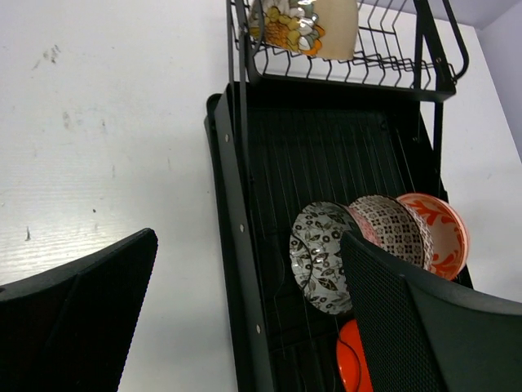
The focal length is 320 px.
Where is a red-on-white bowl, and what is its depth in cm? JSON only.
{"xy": [450, 233], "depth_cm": 38.2}
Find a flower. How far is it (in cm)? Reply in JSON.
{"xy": [292, 28], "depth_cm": 27.1}
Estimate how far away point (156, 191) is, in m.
0.383
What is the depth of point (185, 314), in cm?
36.0
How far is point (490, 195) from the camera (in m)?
0.608
